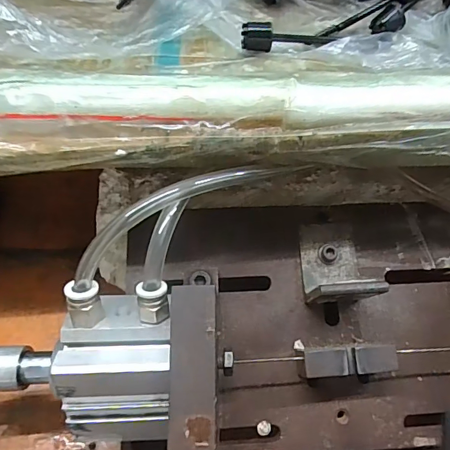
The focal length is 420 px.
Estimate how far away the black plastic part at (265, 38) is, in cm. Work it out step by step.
Edges: (241, 38), (336, 38)
Physical size ≈ 5.3 cm
Apparent size = 336 − 241 = 95 px
Distance = focal length × physical size ÷ apparent size = 420 × 5.3 ÷ 95 = 23.4 cm
